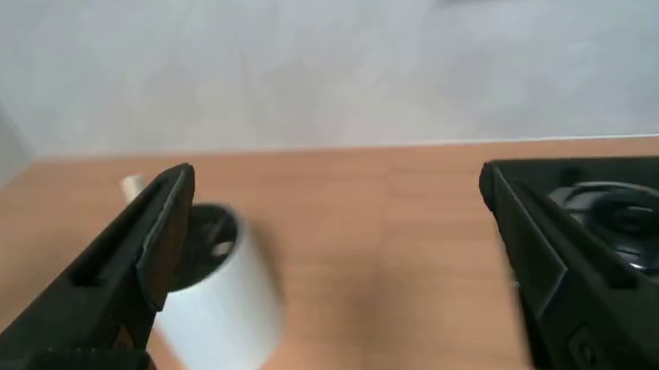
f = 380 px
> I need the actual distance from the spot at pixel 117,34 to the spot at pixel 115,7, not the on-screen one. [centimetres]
Close to 5.8 centimetres.
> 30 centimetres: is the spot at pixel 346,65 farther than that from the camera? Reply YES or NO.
YES
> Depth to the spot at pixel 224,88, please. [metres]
I'd say 0.844 metres.
